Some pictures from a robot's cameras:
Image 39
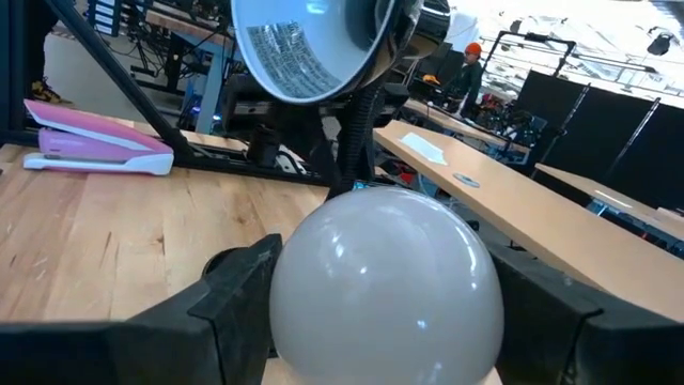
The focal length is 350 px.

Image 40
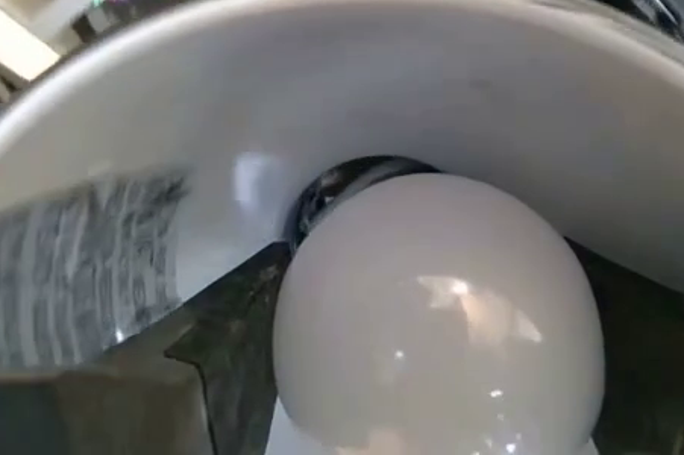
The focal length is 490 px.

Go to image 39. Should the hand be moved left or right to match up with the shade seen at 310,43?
Left
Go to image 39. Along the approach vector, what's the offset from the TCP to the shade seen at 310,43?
About 174 mm
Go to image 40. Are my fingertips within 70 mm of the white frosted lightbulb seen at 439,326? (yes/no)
Yes
